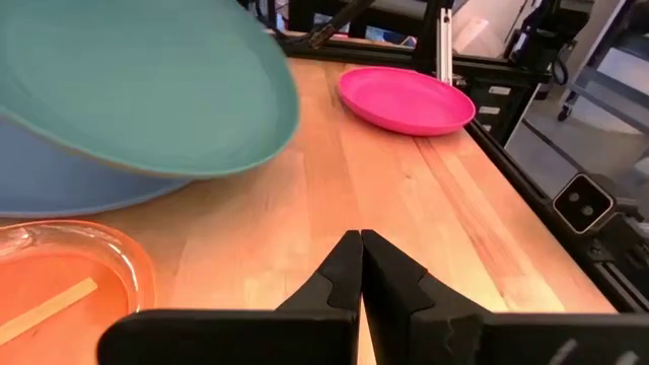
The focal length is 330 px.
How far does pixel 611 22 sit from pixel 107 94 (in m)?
3.210

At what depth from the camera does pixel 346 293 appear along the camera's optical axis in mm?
63

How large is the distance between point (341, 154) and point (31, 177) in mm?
276

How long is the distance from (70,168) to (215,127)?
0.444 ft

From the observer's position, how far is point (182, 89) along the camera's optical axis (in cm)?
26.5

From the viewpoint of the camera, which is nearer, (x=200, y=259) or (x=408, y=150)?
(x=200, y=259)

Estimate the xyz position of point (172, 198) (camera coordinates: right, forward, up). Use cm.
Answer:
(-13.0, 27.6, -1.0)

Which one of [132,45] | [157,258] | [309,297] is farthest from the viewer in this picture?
[132,45]

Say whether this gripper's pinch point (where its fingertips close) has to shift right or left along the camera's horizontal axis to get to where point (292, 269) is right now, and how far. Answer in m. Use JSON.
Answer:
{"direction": "left", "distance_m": 0.035}

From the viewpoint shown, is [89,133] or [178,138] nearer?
[89,133]

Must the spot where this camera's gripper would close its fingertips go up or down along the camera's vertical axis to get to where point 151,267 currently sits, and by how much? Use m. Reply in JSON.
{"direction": "down", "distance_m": 0.037}

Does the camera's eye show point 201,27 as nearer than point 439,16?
Yes

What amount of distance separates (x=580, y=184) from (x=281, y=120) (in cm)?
27.3

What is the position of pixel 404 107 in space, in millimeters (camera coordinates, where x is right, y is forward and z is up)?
(110, 473, 112)

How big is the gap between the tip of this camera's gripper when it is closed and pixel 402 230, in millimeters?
184

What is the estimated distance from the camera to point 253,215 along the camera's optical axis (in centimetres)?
27.4

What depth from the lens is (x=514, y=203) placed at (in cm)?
33.8

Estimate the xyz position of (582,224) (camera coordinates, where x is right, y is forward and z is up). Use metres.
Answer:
(0.223, 0.283, -0.034)

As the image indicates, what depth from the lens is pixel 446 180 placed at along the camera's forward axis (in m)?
0.352

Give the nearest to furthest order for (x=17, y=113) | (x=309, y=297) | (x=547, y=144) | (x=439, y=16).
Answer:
(x=309, y=297) < (x=17, y=113) < (x=439, y=16) < (x=547, y=144)

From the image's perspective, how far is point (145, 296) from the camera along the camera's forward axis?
8.15 inches

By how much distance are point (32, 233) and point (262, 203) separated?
162 millimetres

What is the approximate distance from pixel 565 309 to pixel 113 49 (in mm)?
392

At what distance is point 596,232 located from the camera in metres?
0.275

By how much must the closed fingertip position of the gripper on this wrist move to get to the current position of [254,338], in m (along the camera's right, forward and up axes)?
(-0.018, -0.075, 0.003)

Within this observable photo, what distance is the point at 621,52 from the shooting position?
2280 millimetres

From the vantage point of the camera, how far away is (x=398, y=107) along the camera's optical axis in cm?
46.9
